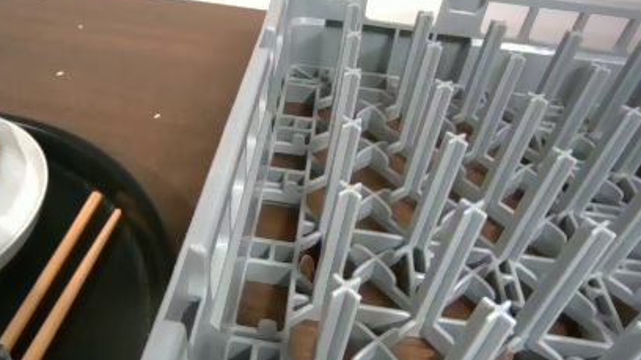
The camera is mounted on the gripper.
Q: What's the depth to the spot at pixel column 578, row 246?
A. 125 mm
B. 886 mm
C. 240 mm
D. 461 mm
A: C
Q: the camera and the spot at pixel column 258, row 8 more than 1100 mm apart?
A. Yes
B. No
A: B
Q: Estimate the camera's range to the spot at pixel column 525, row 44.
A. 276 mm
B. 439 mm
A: B
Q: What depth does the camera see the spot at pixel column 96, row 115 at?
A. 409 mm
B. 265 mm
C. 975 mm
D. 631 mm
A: A
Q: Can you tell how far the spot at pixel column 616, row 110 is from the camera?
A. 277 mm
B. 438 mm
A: B
